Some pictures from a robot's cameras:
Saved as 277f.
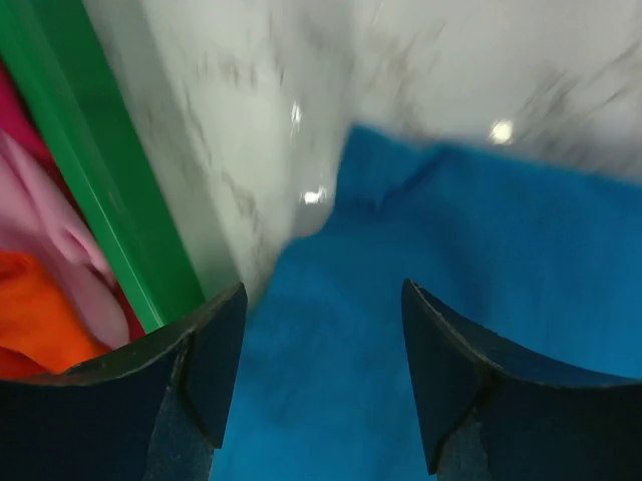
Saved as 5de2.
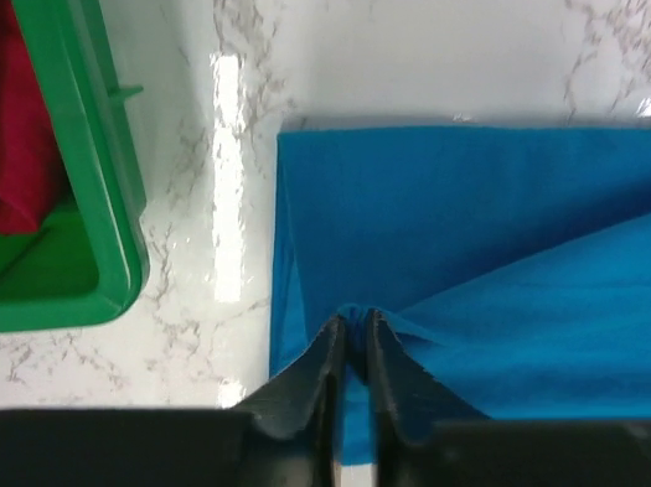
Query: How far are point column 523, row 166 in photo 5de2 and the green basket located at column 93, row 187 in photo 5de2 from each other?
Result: about 15.7 cm
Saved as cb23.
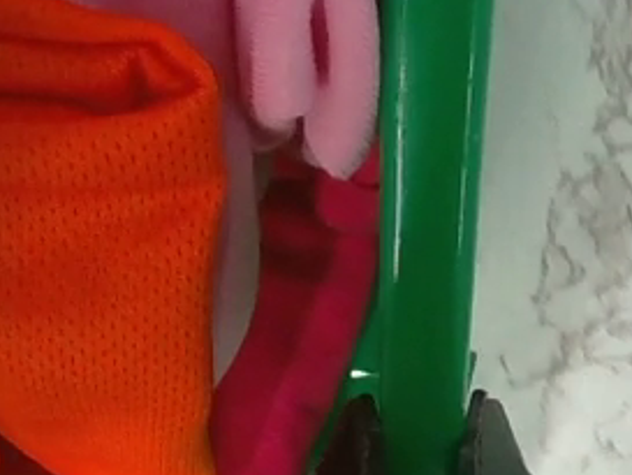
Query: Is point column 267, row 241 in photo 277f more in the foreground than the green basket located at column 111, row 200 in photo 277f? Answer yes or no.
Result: no
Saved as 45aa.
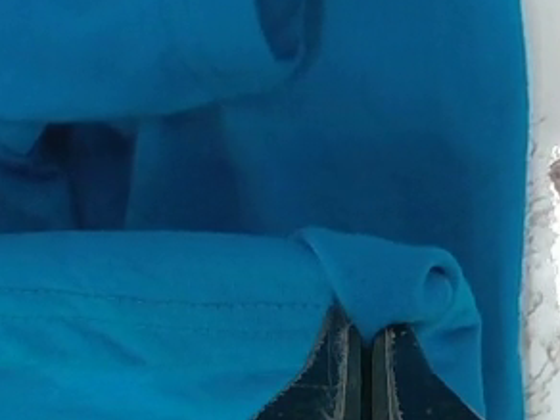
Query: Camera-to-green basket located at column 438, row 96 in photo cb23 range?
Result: about 11.1 cm
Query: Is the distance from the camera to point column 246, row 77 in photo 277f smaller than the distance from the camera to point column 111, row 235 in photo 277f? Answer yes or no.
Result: no
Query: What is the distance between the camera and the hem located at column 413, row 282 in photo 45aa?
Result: about 14.1 cm
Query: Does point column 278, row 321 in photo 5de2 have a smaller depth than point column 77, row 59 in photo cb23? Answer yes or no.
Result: no
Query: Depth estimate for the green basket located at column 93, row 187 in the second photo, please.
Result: about 13.4 cm
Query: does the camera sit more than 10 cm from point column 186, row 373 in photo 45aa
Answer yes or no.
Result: yes
